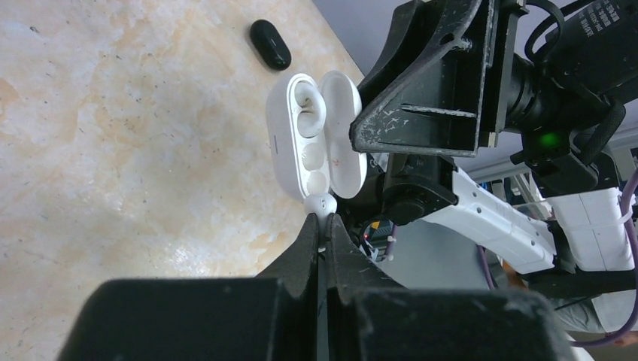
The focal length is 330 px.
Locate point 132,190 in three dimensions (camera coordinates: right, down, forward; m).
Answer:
(-0.162, 0.008, 0.271)

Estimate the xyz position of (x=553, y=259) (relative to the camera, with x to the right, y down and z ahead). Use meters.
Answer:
(0.295, 0.102, 0.414)

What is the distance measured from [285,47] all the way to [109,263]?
1.039ft

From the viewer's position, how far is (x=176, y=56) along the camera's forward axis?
0.331 m

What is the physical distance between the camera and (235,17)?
0.403 metres

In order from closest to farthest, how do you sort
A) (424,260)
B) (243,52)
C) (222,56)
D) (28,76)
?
(28,76) < (222,56) < (243,52) < (424,260)

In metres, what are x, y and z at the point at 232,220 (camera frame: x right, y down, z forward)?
(-0.094, 0.041, 0.332)

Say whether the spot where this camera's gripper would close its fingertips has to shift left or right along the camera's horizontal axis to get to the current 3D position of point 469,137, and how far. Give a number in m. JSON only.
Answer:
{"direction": "right", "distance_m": 0.083}

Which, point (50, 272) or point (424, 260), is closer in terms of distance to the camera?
point (50, 272)

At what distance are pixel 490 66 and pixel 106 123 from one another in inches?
11.43

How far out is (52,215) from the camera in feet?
0.754

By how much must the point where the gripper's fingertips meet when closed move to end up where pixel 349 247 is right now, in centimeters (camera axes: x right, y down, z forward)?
(0.8, 0.2, -4.6)

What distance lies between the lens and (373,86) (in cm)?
19.6

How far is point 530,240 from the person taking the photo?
407mm

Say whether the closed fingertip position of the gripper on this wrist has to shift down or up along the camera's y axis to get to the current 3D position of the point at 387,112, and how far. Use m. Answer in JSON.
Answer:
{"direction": "up", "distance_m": 0.054}

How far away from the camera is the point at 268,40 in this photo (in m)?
0.404

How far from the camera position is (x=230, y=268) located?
318 mm

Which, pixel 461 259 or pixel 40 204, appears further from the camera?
pixel 461 259

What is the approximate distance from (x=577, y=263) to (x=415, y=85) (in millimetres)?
375

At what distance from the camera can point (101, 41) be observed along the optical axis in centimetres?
28.2

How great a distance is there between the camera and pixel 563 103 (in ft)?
0.823

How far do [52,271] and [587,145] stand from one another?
406 mm

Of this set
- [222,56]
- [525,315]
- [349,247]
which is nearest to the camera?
[525,315]

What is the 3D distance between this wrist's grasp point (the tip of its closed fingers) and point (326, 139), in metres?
0.045

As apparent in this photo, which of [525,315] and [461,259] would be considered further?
[461,259]

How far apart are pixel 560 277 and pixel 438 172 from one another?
0.218 m

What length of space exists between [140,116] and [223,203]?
109 mm
